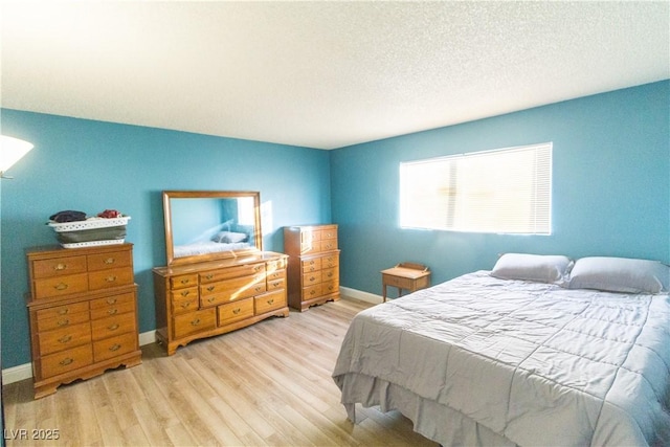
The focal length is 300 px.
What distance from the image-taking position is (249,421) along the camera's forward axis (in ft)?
6.82

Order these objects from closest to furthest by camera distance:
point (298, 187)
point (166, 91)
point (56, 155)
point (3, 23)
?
1. point (3, 23)
2. point (166, 91)
3. point (56, 155)
4. point (298, 187)

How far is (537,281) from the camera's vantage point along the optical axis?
8.91 ft

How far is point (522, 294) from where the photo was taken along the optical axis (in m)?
2.41

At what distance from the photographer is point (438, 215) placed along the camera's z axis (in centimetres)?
388

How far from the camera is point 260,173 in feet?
14.1

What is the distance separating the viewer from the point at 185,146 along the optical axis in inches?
142

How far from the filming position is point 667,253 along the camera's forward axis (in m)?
2.42

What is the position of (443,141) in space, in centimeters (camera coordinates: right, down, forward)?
(134, -101, 371)

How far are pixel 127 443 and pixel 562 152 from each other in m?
4.16

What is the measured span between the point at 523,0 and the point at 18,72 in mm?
2955

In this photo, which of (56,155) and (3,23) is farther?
(56,155)

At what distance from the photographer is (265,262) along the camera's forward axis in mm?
3775

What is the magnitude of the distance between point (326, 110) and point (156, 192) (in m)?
2.12

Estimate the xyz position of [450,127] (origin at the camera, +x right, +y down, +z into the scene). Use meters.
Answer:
(1.40, -1.16, 3.63)

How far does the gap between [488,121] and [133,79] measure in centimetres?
334

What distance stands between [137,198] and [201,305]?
135 cm

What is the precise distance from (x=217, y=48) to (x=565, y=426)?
2.47m

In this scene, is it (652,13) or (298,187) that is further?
(298,187)

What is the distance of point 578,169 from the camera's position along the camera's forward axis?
2.79 metres

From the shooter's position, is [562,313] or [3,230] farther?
[3,230]

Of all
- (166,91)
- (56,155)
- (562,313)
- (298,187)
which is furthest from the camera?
(298,187)

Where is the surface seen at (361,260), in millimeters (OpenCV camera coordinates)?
(424, 582, 4770)
